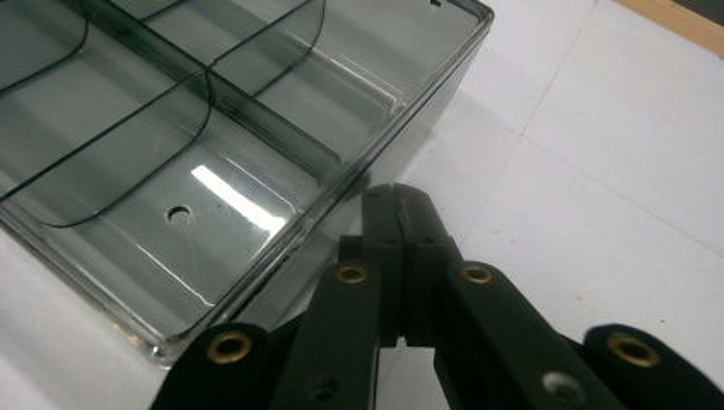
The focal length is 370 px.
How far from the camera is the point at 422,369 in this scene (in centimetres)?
10.6

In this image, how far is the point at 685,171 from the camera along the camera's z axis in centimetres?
16.8

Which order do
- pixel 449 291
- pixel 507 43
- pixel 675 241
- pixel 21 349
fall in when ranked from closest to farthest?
pixel 449 291
pixel 21 349
pixel 675 241
pixel 507 43

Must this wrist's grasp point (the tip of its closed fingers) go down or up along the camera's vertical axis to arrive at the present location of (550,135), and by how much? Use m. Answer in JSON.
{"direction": "up", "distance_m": 0.037}

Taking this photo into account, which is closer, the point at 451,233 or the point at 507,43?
the point at 451,233

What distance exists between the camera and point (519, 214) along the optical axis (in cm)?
13.9

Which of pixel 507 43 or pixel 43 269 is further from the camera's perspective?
pixel 507 43

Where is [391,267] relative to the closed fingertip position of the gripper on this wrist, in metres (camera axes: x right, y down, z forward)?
(-0.002, 0.007, -0.034)

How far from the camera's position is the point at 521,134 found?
16.0cm

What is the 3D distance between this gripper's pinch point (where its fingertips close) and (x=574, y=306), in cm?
7.0

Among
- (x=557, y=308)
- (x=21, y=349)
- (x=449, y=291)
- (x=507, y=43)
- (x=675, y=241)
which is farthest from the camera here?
(x=507, y=43)

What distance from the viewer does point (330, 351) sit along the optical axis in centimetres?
5.3

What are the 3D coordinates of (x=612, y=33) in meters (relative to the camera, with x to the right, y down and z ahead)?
(0.146, -0.100, 0.215)

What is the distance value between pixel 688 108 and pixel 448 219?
0.162 m

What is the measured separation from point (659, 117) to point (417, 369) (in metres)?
0.179

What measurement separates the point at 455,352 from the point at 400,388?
4.3cm

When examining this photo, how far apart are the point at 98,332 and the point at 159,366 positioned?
23 mm

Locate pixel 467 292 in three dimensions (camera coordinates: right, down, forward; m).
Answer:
(0.019, 0.016, 0.066)

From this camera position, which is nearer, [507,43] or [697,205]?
[697,205]

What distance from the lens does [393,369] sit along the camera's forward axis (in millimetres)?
105

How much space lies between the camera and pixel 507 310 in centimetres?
6.1

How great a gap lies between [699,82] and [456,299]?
236mm

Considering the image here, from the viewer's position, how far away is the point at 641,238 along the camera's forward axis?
0.145m

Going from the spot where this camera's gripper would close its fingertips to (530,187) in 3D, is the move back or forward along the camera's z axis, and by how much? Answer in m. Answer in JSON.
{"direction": "forward", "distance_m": 0.035}

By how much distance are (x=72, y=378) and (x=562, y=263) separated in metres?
0.151

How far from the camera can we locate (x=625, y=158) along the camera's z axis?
0.165 metres

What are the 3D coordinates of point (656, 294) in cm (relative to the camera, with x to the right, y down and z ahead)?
(10.7, 3.2, 13.3)
